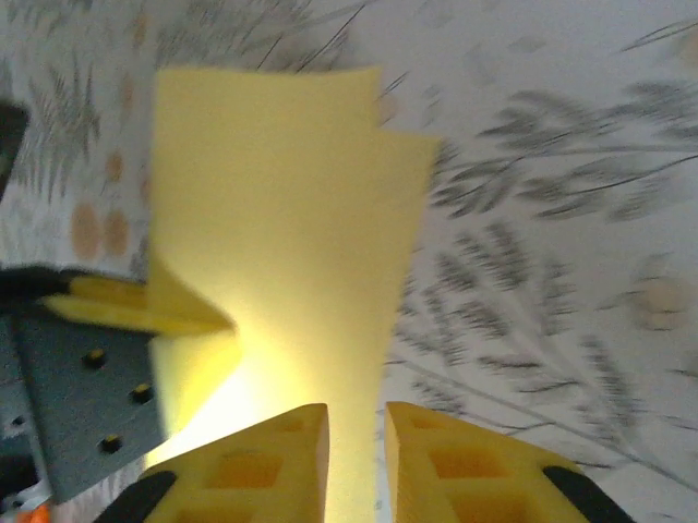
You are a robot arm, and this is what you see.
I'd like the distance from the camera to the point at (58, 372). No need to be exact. In camera coordinates, the point at (58, 372) has a depth of 12 cm.
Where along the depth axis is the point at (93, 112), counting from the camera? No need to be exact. The camera is separated from the point at (93, 112) by 26 cm.
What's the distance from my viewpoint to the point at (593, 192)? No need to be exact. The camera sees the point at (593, 192) at a depth of 11 cm.
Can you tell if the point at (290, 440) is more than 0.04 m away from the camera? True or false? true
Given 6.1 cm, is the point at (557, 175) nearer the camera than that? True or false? false
